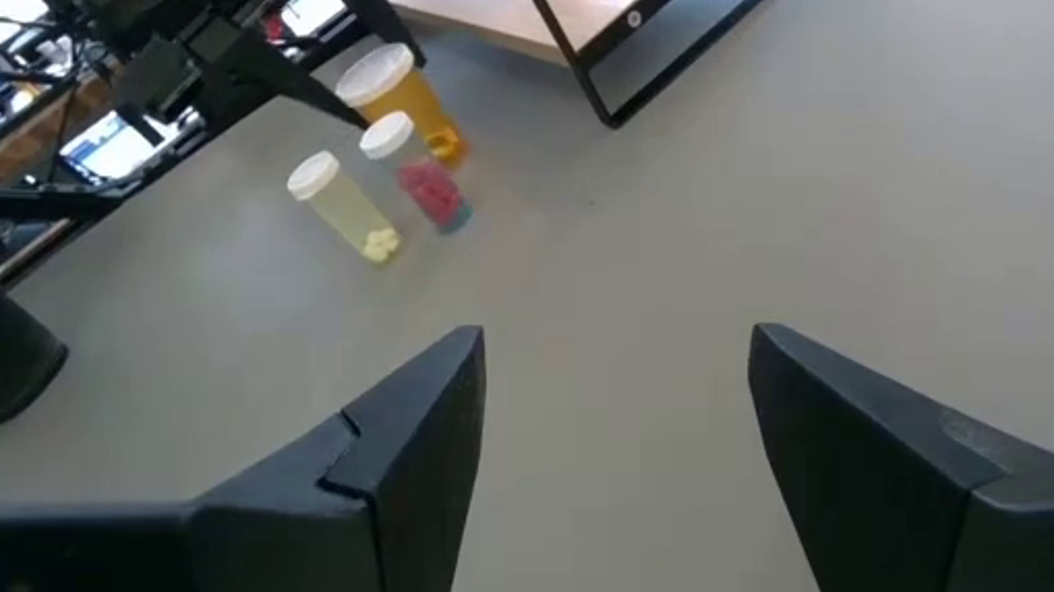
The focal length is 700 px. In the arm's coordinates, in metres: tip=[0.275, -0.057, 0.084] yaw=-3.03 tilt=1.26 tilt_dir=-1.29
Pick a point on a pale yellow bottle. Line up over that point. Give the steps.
Pale yellow bottle: at (321, 187)
Going straight down, the gripper lands at: (795, 573)
Offset right in the image ≈ -0.155 m
Offset up in the image ≈ 0.179 m
Image right, in the arm's axes = (cos(yaw), sin(yaw)) = (cos(-3.03), sin(-3.03)) = (-0.994, -0.111)
Image up, in the arm's axes = (-sin(yaw), cos(yaw)) = (0.111, -0.994)
Move = offset right × image right + offset up × image up = -0.155 × (-0.994, -0.111) + 0.179 × (0.111, -0.994) = (0.174, -0.161) m
Target = tip + move = (0.275, -0.057) + (0.174, -0.161) = (0.449, -0.218) m
Length of the move = √(0.174² + (-0.161)²) = 0.237 m
Lined up before moving (within 0.02 m)? 0.237 ≥ 0.02, so no
